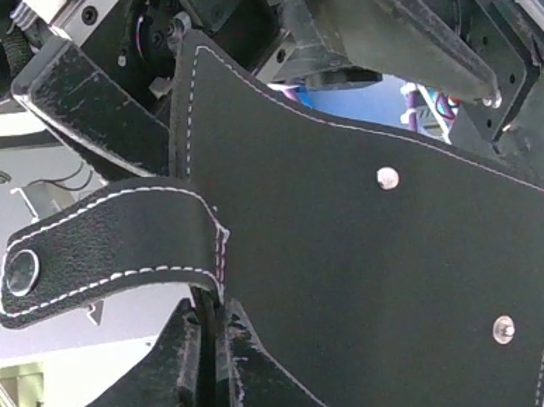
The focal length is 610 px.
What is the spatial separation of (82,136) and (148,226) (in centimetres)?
6.6

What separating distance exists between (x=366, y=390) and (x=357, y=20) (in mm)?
131

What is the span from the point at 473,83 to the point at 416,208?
58mm

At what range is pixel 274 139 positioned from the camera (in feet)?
0.55

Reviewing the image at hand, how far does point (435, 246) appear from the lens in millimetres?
190

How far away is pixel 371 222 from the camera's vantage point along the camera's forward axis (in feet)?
0.59

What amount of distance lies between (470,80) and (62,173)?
0.77 meters

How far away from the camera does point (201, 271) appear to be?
126mm

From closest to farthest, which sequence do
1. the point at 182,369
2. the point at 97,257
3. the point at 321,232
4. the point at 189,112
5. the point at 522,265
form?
1. the point at 182,369
2. the point at 97,257
3. the point at 189,112
4. the point at 321,232
5. the point at 522,265

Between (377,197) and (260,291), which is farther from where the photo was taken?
(377,197)

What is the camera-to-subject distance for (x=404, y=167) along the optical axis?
0.19m

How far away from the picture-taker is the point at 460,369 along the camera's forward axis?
0.19 m

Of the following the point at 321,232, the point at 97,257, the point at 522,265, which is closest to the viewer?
the point at 97,257

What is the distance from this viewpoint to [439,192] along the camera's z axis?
192mm

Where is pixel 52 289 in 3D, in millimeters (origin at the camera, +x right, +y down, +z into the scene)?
(-44, 17, 116)

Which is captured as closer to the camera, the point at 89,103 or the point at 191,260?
the point at 191,260

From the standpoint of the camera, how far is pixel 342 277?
0.18 m

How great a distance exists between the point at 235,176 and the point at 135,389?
0.08 m

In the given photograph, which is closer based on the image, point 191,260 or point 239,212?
point 191,260

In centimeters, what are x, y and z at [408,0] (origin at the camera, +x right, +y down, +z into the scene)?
(4.5, -6.8, 21.3)

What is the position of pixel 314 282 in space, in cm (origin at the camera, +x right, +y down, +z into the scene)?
(1.1, 2.2, 17.1)

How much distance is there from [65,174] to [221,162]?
0.79 meters

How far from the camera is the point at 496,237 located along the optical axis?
0.20 metres
